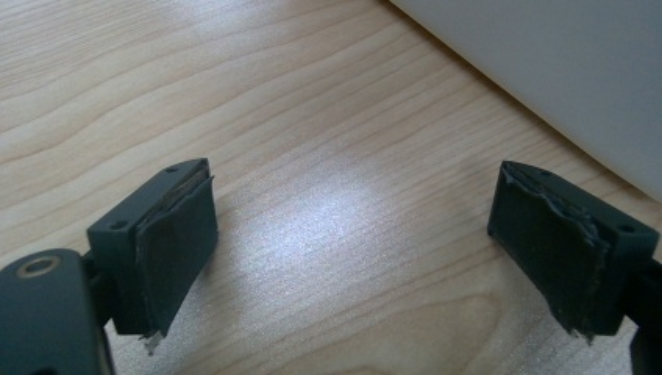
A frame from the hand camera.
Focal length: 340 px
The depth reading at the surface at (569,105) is 11.2 centimeters.
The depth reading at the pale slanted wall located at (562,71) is 10.7 centimeters.
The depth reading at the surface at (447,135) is 13.1 centimeters.
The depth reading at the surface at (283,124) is 13.1 centimeters.
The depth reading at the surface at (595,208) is 7.3 centimeters.
